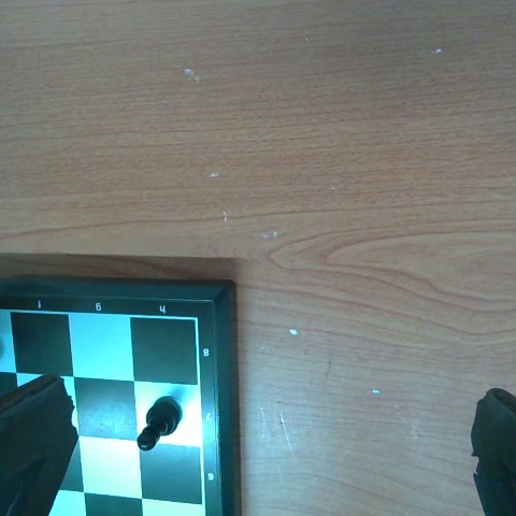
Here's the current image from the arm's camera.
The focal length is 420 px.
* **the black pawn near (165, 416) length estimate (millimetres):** 26
